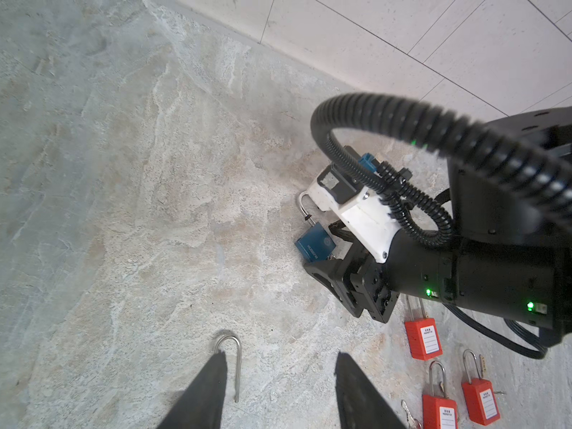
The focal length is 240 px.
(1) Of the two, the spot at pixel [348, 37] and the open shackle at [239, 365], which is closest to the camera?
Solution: open shackle at [239, 365]
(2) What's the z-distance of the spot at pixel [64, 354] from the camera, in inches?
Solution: 7.3
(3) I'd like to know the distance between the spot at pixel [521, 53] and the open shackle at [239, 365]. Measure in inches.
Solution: 24.4
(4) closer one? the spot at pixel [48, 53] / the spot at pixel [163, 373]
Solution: spot at pixel [163, 373]
